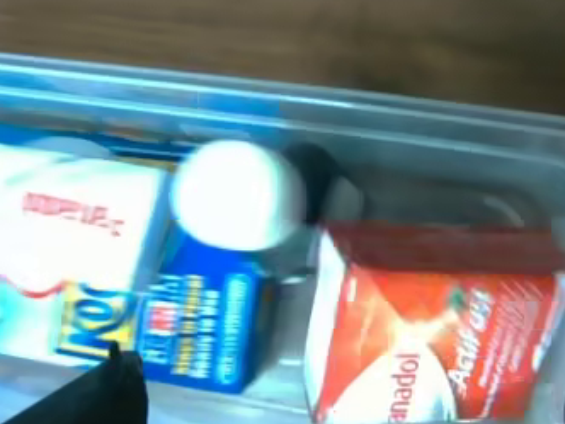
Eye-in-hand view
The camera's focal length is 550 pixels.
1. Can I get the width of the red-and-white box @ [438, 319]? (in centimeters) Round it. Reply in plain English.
Edge to edge, the red-and-white box @ [438, 319] spans 8 centimeters.
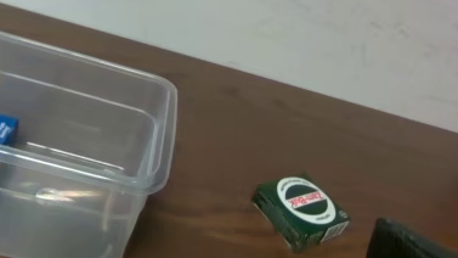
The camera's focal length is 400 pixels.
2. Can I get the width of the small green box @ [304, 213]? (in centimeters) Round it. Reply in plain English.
Edge to edge, the small green box @ [304, 213] spans 7 centimeters.
